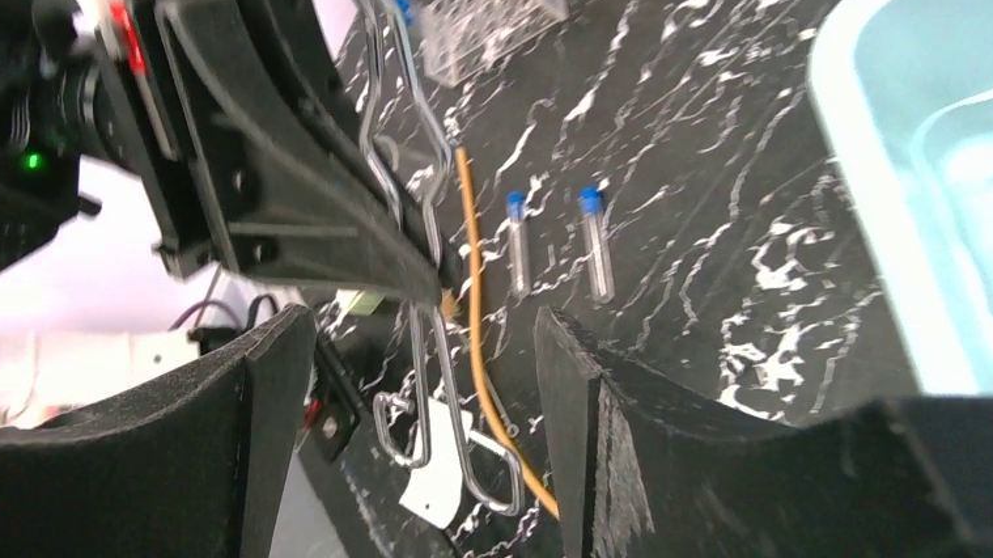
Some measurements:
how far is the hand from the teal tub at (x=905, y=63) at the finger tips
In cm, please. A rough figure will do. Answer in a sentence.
The distance separating the teal tub from the fingertips is 20cm.

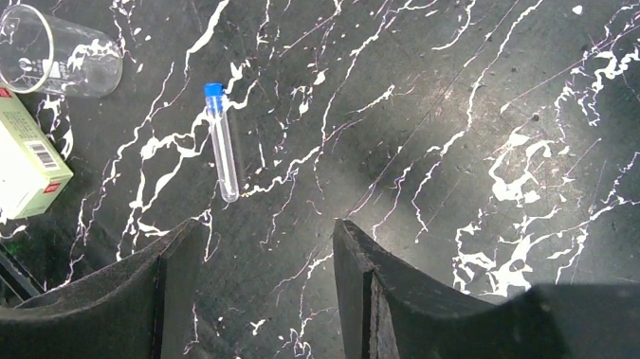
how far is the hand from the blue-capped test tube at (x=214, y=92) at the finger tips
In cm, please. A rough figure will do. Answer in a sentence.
The distance separating the blue-capped test tube from the fingertips is 17cm.

